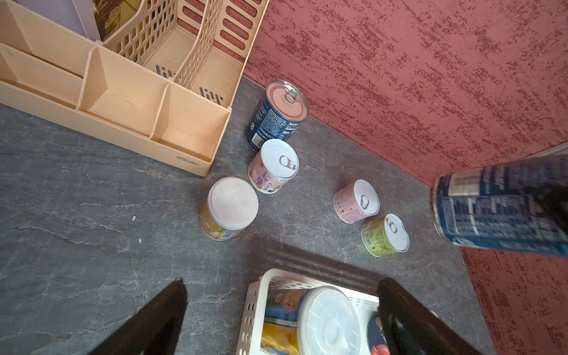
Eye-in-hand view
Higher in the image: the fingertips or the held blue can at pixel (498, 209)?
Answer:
The held blue can at pixel (498, 209)
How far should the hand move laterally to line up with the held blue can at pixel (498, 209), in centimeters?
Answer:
Right by 19.8 cm
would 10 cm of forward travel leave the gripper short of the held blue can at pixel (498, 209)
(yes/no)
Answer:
No
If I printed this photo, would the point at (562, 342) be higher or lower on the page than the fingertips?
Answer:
Lower
